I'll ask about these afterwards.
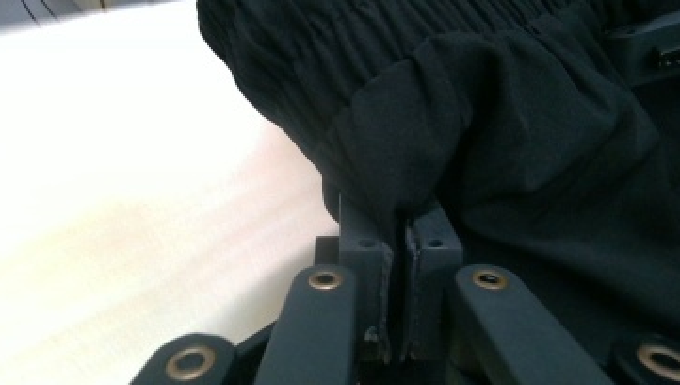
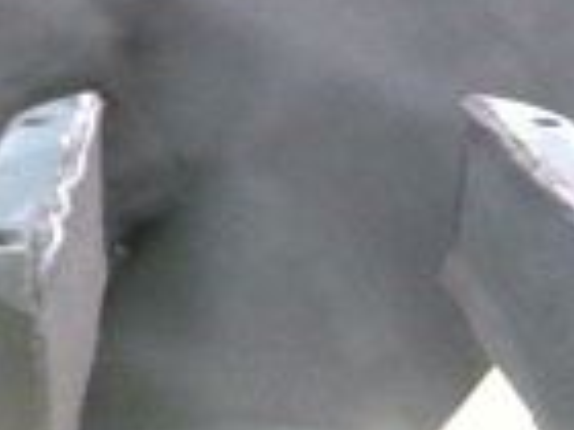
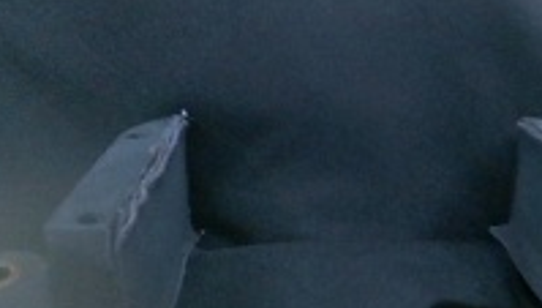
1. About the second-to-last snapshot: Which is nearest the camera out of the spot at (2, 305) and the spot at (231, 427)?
The spot at (2, 305).
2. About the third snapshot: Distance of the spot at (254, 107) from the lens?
12 cm.
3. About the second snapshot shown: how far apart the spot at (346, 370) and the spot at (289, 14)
9 cm.
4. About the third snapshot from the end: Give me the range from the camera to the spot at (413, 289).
8 cm.
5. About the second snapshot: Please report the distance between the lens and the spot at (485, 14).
21 cm.
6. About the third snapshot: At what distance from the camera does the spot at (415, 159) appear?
12 cm.
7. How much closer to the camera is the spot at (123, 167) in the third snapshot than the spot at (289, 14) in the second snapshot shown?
12 cm.
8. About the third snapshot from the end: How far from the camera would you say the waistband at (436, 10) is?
9 cm.
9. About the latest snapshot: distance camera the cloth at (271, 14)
12 cm.
